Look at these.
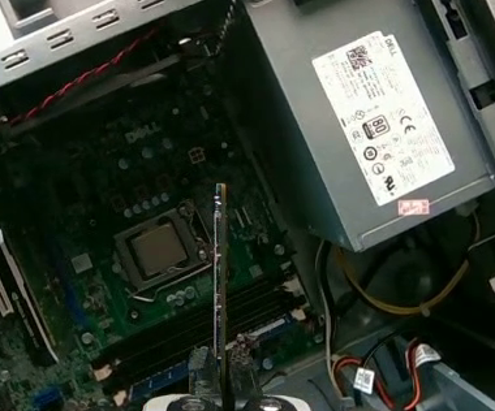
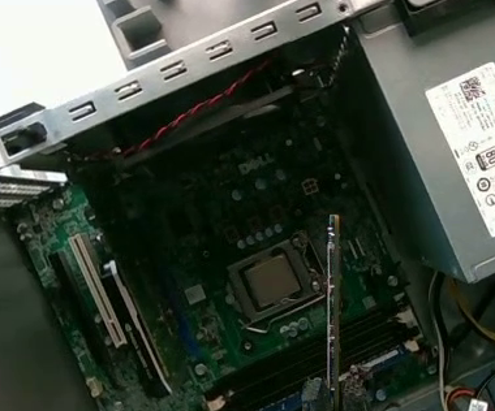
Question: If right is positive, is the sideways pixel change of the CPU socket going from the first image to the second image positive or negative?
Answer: positive

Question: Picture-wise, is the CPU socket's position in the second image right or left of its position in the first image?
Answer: right

